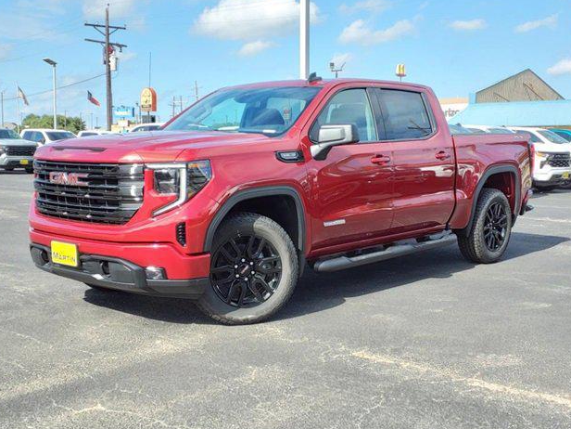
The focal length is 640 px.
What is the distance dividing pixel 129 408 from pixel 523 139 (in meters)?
5.91

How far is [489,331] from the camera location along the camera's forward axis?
4.67 meters

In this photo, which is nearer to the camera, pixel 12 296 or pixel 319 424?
pixel 319 424

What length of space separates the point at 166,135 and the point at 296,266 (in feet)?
4.77

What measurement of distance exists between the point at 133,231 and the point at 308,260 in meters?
1.63

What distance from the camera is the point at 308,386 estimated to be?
361 centimetres

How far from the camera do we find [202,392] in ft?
11.6

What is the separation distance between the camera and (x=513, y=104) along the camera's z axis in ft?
170

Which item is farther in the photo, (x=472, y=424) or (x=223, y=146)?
(x=223, y=146)

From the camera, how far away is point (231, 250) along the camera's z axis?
4.74 meters

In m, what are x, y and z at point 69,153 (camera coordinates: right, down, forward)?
(-1.58, -0.44, 4.70)

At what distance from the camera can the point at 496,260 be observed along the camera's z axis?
7.35m

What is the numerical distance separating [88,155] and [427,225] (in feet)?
11.1

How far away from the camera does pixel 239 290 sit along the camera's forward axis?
4.79 m

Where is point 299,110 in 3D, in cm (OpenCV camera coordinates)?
(12, -87, 538)

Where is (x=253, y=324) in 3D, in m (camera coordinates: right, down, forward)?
(-0.24, 0.82, 4.80)

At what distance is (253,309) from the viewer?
4.77m

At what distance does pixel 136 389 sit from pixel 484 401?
1.89 m

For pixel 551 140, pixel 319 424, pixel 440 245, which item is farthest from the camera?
pixel 551 140

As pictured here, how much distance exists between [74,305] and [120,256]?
1.19 m

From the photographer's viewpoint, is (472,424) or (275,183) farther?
(275,183)

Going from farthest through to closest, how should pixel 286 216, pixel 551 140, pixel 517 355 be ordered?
pixel 551 140 → pixel 286 216 → pixel 517 355

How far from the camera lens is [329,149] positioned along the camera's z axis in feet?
17.1
